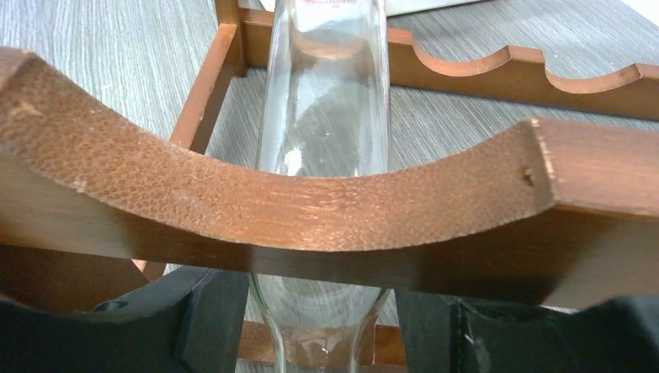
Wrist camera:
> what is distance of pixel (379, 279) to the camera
66 millimeters
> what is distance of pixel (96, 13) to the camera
309 millimeters
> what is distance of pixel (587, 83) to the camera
281 millimeters
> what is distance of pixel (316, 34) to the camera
152 millimeters
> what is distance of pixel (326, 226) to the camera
57 millimeters
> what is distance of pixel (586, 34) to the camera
365 millimeters
